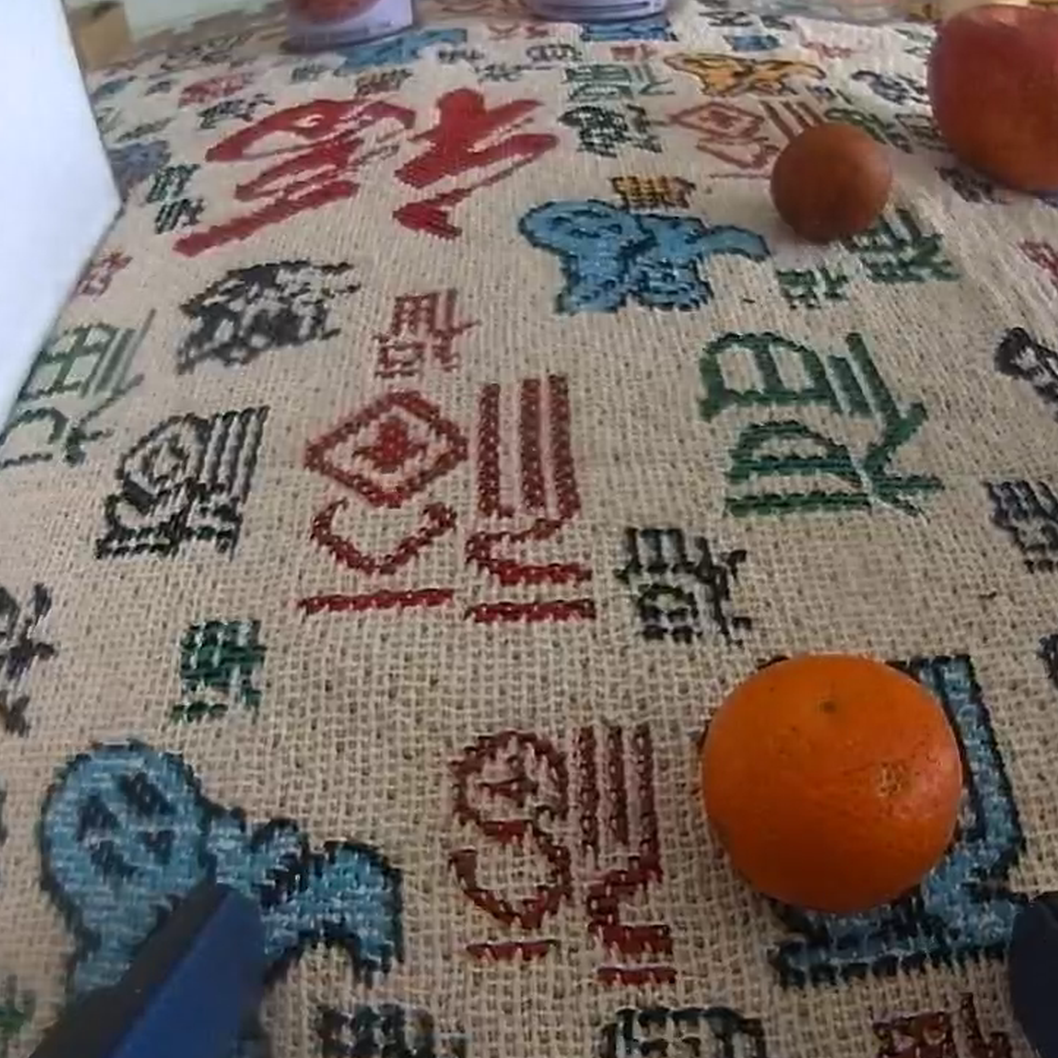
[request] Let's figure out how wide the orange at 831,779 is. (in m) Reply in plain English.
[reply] A gripper closing on the orange at 831,779 needs an opening of about 0.032 metres.
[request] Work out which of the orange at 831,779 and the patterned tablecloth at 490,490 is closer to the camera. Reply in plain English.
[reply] The orange at 831,779 and the patterned tablecloth at 490,490 differ in depth, and the closer of them is the orange.
